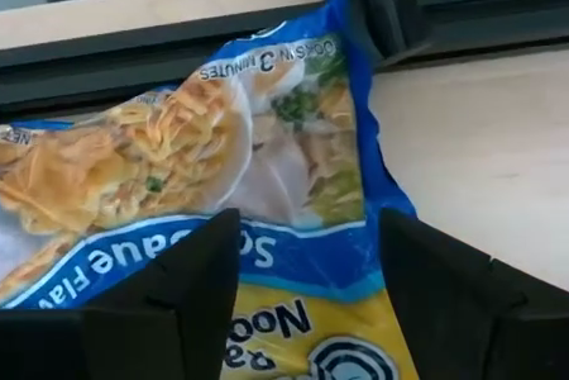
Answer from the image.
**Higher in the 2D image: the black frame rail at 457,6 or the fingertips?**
the black frame rail at 457,6

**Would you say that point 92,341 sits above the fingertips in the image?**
no

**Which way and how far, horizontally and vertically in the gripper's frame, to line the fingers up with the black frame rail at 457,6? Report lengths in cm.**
right 5.0 cm and up 5.6 cm

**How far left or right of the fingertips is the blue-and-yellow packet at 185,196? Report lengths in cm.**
left 3.2 cm

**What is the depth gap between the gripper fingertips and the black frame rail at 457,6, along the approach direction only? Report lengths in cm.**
4.5 cm

